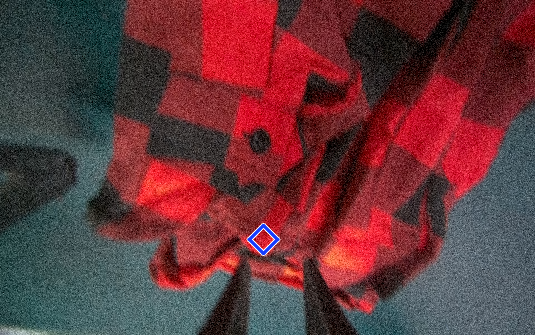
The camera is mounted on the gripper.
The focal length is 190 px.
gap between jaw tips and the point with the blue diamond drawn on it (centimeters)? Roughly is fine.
2
